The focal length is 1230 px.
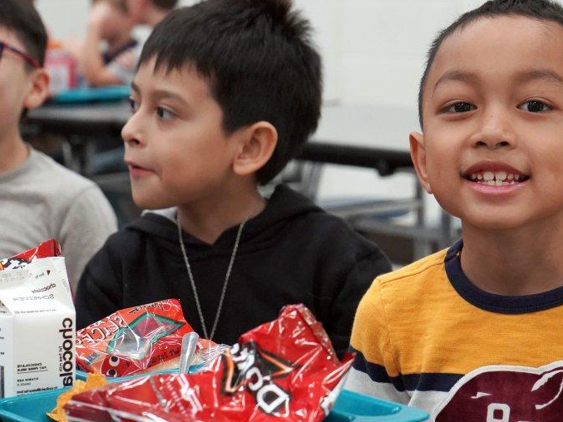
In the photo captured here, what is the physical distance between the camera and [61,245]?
229 cm

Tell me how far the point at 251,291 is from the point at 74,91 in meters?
3.43

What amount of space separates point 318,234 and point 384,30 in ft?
14.4

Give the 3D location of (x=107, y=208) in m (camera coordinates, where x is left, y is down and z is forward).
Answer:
(0.33, -0.01, 2.34)

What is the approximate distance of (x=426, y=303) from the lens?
4.58 feet

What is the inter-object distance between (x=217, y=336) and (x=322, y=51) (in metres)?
4.60

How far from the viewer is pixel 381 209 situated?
176 inches

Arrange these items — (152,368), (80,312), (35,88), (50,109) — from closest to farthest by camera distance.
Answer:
(152,368)
(80,312)
(35,88)
(50,109)

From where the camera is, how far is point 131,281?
1.93 m

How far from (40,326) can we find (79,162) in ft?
14.0

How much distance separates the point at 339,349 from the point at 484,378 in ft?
1.71

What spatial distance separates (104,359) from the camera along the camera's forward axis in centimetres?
124

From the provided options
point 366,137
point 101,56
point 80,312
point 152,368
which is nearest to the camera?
point 152,368

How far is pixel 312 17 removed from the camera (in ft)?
21.3

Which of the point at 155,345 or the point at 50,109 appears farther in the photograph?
the point at 50,109

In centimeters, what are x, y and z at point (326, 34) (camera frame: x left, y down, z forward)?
(-24, -93, 646)

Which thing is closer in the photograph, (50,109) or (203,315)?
(203,315)

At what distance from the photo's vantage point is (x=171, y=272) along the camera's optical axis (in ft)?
6.33

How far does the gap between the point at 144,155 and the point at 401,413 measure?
3.00 ft

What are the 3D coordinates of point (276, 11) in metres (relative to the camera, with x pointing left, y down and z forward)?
(0.01, -0.33, 2.03)

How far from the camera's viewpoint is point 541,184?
129 cm

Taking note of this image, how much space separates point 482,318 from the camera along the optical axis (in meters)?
1.35

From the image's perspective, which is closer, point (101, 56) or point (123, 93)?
point (123, 93)
